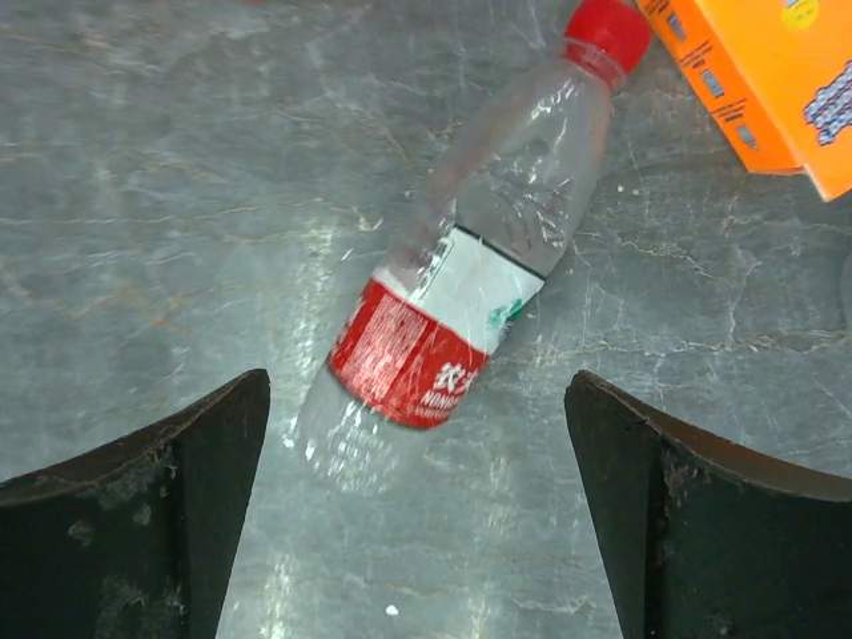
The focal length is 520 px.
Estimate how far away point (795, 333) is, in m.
0.249
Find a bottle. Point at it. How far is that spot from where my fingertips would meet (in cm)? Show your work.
Where the fingertips would meet: pixel (416, 383), depth ≈ 14.9 cm
Bottle: pixel (501, 205), depth ≈ 19.9 cm
Ahead = object depth - fingertip depth = 19.9 - 14.9 = 5.0 cm
Right of the fingertips ≈ 3.2 cm
Down from the fingertips ≈ -6.2 cm
Straight-line distance = √(ahead² + right² + down²) = √(5.0² + 3.2² + (-6.2)²) = 8.6 cm
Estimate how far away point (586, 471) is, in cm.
13.3
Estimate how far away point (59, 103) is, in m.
0.268
